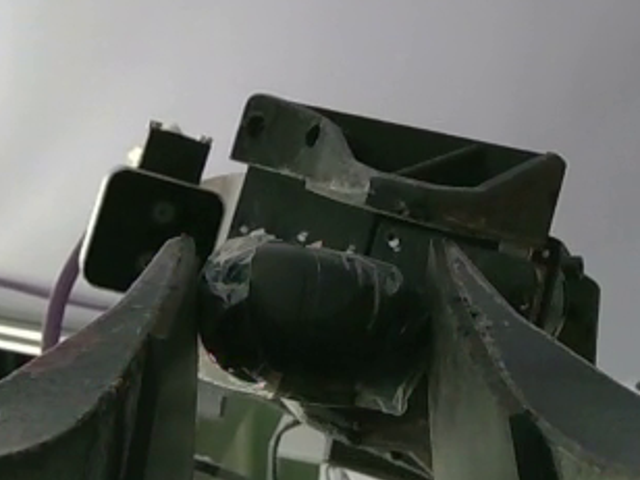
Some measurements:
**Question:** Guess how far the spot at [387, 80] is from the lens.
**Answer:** roughly 70.9 centimetres

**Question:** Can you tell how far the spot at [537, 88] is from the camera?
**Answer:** roughly 68.2 centimetres

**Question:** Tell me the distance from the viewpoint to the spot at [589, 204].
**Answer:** roughly 71.8 centimetres

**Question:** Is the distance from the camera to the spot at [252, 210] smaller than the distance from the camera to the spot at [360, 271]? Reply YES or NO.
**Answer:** NO

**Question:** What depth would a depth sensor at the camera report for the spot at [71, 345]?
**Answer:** roughly 9.7 centimetres

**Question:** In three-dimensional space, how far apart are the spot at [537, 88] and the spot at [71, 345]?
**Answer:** roughly 63.9 centimetres

